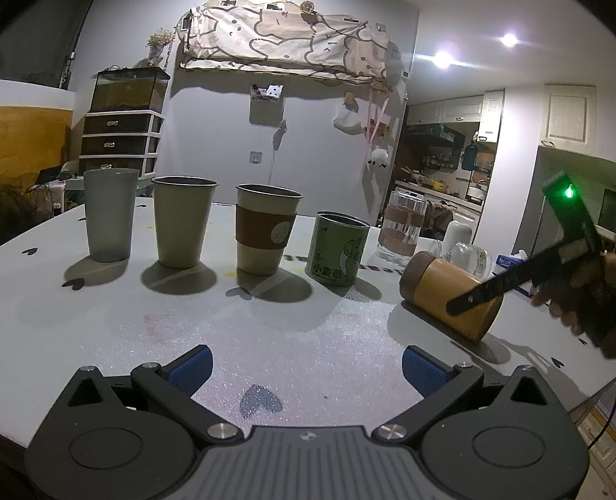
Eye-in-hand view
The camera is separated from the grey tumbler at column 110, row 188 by 25 centimetres.
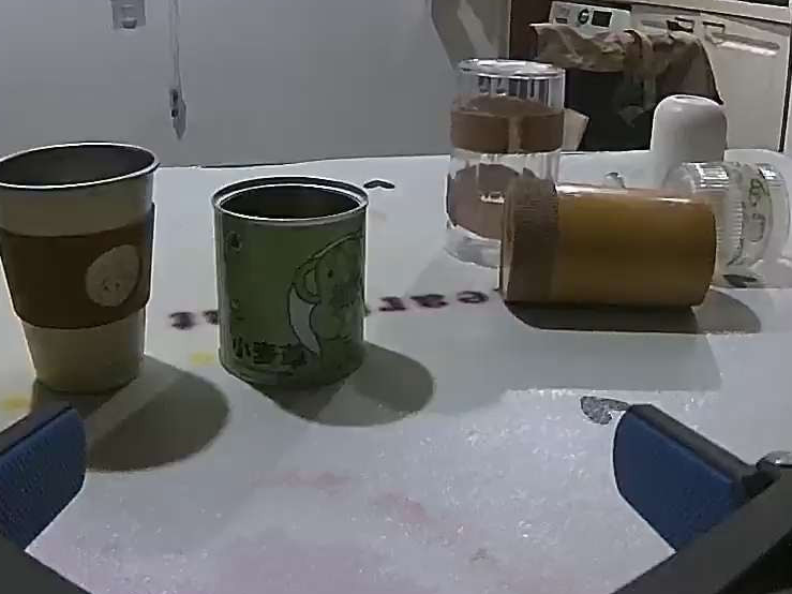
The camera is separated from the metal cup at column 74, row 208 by 30 centimetres.
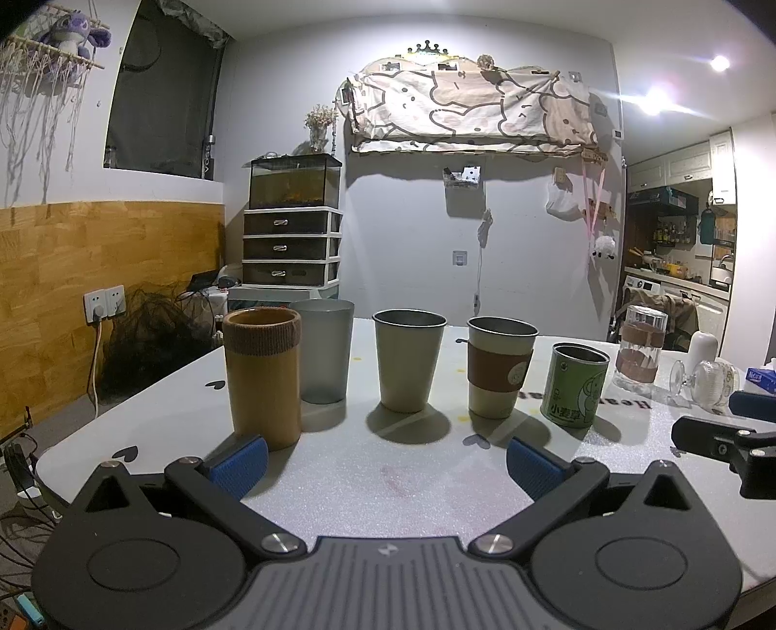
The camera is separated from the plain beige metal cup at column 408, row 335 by 35 centimetres.
